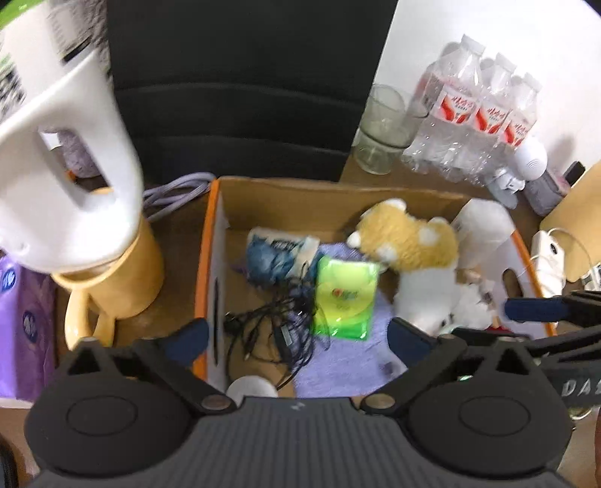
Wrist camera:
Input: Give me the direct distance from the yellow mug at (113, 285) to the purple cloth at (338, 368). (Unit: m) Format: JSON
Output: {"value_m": 0.186}
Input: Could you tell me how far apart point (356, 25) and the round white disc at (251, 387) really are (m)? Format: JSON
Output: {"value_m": 0.298}
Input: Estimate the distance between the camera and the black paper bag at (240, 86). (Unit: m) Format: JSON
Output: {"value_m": 0.222}
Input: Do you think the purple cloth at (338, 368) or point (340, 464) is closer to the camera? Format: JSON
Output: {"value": "point (340, 464)"}
